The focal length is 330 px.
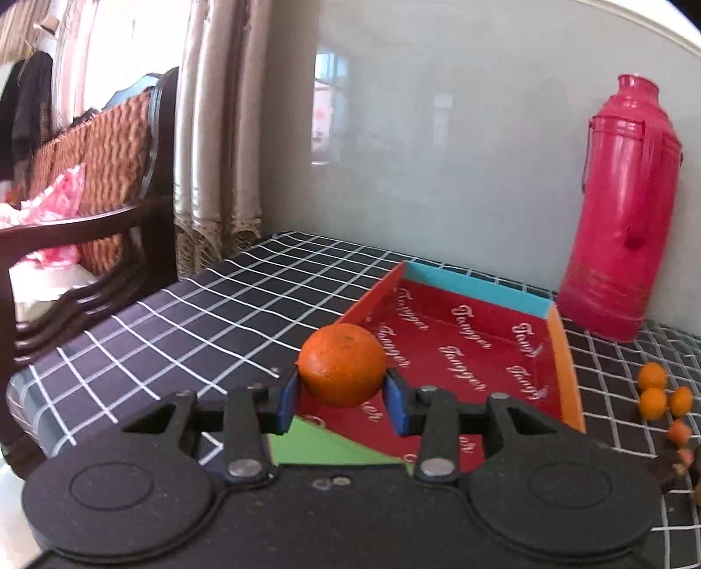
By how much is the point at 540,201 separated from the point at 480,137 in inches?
5.48

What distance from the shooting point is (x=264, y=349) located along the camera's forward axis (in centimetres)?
27.6

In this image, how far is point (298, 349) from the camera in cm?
28.1

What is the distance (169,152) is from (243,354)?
57.0cm

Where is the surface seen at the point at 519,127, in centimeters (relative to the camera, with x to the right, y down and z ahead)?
(27.5, -26.7, 40.8)

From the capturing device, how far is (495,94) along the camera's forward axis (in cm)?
40.5

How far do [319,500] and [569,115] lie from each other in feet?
1.872

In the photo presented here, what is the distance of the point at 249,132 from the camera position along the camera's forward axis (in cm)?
52.8

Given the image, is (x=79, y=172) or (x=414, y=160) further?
(x=79, y=172)

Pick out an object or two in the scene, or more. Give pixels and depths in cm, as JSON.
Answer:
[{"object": "wooden chair", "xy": [88, 218], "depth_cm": 44.5}, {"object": "open red box", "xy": [464, 350], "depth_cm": 29.3}]

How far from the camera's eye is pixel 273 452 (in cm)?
16.1

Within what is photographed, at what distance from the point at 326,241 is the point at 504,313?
1.156ft

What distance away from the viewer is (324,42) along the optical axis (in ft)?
1.589

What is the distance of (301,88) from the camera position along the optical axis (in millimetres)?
541

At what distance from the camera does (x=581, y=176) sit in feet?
1.266

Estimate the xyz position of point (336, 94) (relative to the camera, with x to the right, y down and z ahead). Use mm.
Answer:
(-15, -374, 519)

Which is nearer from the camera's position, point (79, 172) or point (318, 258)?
point (318, 258)

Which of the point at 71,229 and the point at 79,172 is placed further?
the point at 79,172
